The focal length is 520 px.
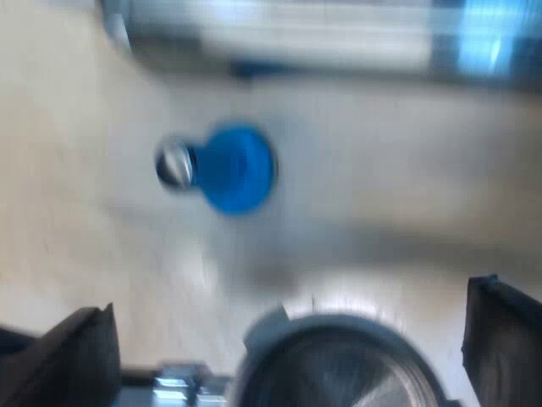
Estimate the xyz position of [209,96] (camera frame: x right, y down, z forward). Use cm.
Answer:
(-4.3, -7.2, 32.0)

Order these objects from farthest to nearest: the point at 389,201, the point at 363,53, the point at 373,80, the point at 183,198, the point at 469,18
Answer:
the point at 183,198
the point at 389,201
the point at 373,80
the point at 363,53
the point at 469,18

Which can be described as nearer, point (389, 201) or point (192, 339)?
point (389, 201)

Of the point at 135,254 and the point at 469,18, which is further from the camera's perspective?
the point at 135,254

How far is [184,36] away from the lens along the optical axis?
0.261 m

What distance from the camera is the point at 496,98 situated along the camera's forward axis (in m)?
0.257

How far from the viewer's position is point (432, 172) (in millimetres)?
272

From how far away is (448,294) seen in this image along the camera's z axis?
10.72 inches

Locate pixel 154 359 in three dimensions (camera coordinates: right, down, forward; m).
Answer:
(-0.083, 0.098, 0.350)

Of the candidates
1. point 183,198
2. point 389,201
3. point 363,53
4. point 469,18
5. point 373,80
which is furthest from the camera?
point 183,198

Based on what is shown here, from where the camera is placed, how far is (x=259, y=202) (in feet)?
0.991

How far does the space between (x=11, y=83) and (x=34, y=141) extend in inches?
1.88

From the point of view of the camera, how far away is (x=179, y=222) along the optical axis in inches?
13.22

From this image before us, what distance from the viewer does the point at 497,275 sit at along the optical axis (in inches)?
10.33

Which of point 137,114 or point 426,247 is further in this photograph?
point 137,114

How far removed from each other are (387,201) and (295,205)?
0.054 m

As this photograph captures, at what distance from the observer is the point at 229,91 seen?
31.5cm

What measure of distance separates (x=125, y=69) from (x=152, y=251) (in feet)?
0.398

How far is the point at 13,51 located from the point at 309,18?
258 mm

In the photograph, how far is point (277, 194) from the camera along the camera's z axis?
1.009 ft

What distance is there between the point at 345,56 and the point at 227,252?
0.478ft

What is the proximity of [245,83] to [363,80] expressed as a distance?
0.082m

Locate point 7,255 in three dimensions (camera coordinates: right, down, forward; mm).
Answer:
(-207, 33, 399)
